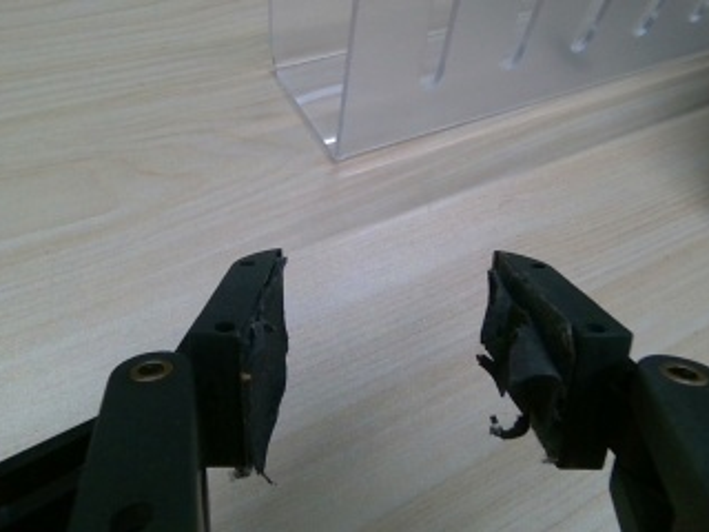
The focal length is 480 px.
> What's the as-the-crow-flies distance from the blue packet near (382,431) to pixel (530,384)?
Not visible.
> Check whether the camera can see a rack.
Yes.
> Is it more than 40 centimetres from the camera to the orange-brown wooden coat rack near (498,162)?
Not in the image.
